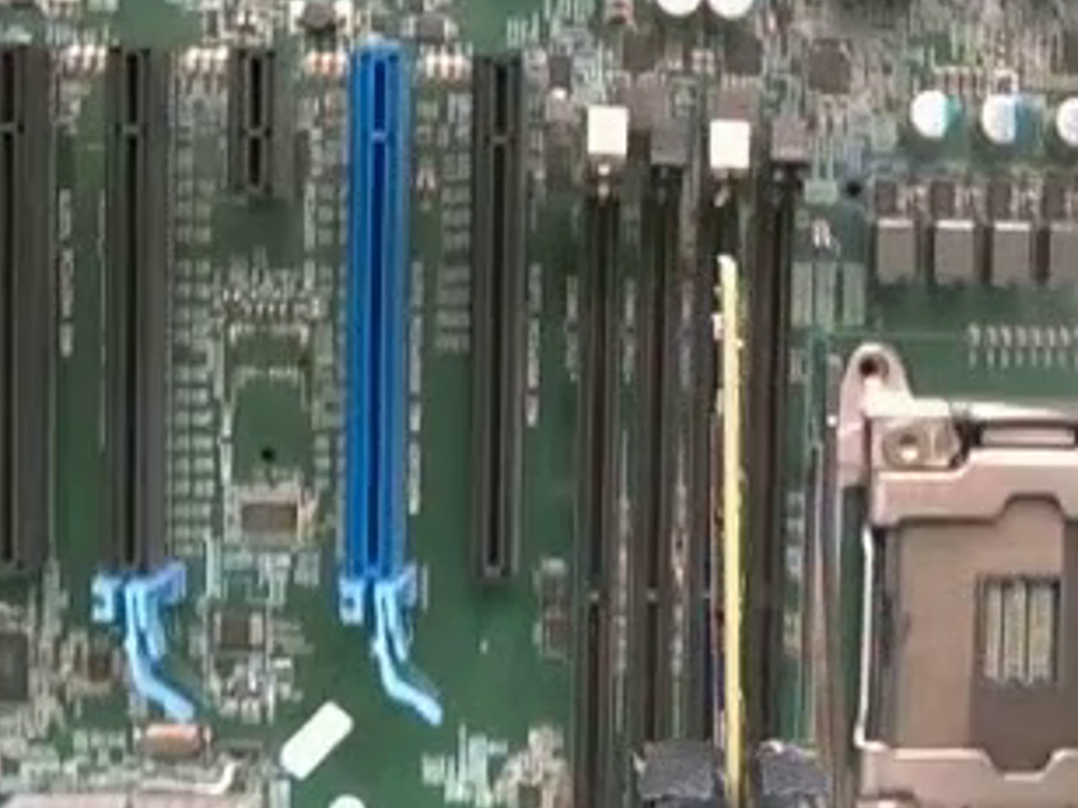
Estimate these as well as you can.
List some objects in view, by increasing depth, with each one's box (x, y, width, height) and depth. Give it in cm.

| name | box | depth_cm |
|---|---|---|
| black RAM slot | [102, 49, 70, 521] | 23.0 |
| black RAM slot | [228, 49, 56, 150] | 23.0 |
| blue expansion slot | [336, 42, 105, 682] | 23.2 |
| black RAM slot | [469, 56, 59, 525] | 23.6 |
| black RAM slot | [682, 178, 56, 560] | 24.2 |
| black RAM slot | [626, 157, 56, 588] | 24.3 |
| black RAM slot | [746, 161, 59, 577] | 24.5 |

